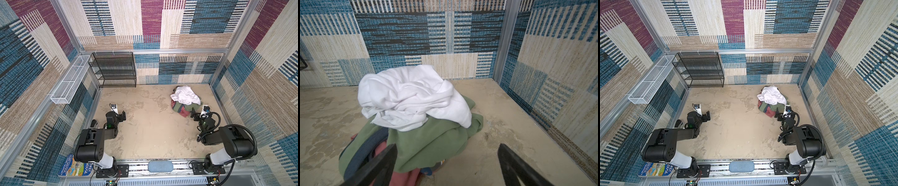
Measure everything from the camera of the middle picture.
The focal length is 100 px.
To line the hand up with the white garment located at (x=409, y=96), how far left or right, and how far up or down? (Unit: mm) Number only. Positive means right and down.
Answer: (-61, -2)
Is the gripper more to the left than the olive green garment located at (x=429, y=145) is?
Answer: Nope.
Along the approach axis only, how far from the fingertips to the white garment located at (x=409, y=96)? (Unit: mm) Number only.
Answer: 92
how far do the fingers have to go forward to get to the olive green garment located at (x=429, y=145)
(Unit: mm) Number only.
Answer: 45
